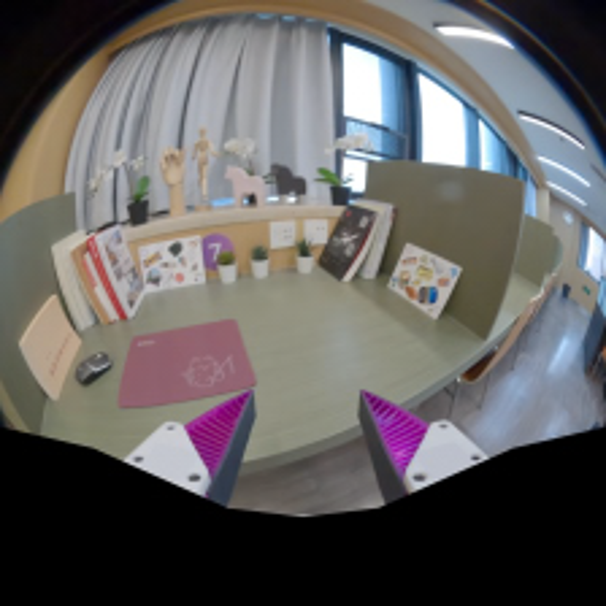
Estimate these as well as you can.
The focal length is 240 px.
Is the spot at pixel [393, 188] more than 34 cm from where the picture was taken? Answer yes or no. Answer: Yes
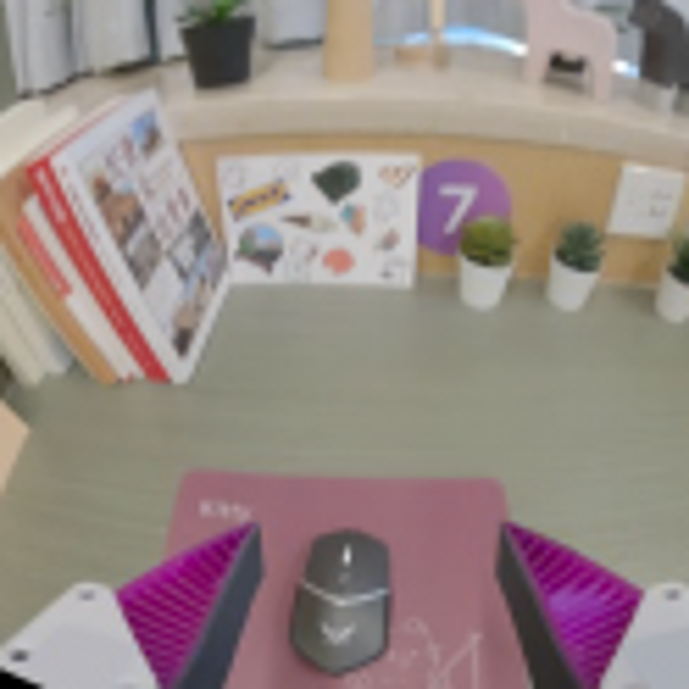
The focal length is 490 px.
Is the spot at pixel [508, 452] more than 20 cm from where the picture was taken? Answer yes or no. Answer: Yes
